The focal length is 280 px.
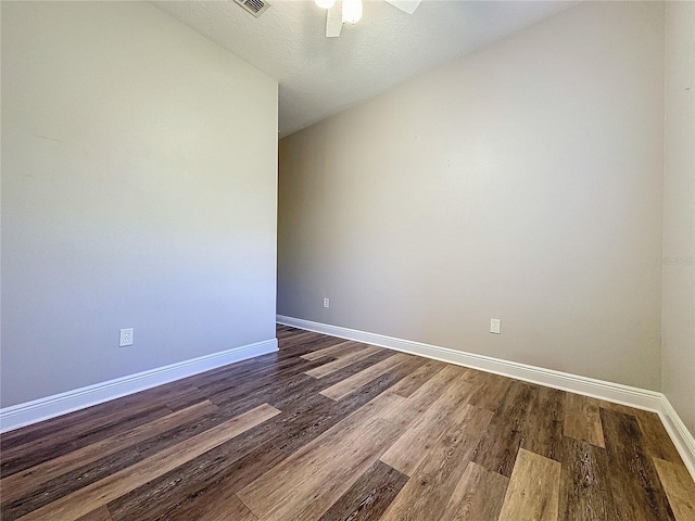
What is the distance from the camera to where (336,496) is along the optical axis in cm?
104

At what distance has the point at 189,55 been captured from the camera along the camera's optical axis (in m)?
2.12

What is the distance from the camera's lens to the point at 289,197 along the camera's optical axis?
3926 millimetres

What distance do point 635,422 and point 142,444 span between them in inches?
103

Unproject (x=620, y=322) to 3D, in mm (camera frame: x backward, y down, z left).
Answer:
(-1777, 403, -1764)

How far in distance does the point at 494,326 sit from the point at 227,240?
7.76 ft

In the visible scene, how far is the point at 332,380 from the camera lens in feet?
6.79

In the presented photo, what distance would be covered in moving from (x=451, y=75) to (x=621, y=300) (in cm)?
220

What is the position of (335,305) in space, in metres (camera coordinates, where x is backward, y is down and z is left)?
(-3.37, 0.55, 0.15)

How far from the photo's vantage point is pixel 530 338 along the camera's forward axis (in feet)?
6.84

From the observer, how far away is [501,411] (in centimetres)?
164

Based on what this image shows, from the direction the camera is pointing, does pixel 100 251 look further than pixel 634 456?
Yes

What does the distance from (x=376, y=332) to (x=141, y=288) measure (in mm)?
2125

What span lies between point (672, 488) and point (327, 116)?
3892 millimetres

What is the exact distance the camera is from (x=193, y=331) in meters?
2.20

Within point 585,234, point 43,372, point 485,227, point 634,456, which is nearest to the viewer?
point 634,456

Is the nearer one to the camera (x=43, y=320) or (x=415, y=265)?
(x=43, y=320)

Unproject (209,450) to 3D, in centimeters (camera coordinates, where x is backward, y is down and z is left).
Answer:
(-128, 89, 65)

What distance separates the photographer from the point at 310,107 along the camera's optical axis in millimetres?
3246

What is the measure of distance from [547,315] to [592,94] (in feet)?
5.05

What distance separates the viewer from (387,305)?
290cm

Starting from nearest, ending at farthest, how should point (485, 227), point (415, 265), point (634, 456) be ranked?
point (634, 456), point (485, 227), point (415, 265)
